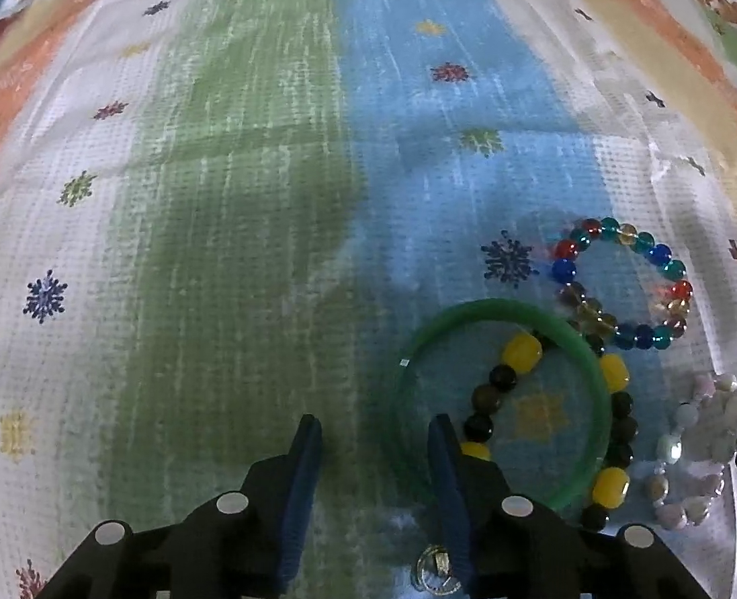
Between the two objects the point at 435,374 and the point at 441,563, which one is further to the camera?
the point at 435,374

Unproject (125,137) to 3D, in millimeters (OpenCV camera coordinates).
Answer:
(-121, -83, 170)

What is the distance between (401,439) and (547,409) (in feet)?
0.167

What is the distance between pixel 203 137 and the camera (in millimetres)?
170

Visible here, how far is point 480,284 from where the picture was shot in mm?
144

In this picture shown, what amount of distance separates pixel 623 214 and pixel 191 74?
0.232m

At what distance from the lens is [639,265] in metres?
0.148

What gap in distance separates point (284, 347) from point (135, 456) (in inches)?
2.45

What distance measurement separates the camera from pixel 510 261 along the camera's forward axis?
14.8 centimetres

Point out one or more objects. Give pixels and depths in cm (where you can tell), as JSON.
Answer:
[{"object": "green bangle", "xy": [502, 315]}, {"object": "striped cloth", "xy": [246, 167], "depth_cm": 16.2}]

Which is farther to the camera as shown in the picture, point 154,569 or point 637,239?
point 637,239

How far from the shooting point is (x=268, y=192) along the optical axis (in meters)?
0.157

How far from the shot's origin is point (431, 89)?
0.187 m

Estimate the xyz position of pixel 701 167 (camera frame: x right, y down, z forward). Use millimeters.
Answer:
(196, -84, 178)

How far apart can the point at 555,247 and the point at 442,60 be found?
126mm

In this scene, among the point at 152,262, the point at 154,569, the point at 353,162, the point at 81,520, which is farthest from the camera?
the point at 353,162

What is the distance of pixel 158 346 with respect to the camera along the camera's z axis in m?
0.128

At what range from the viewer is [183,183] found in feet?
0.520
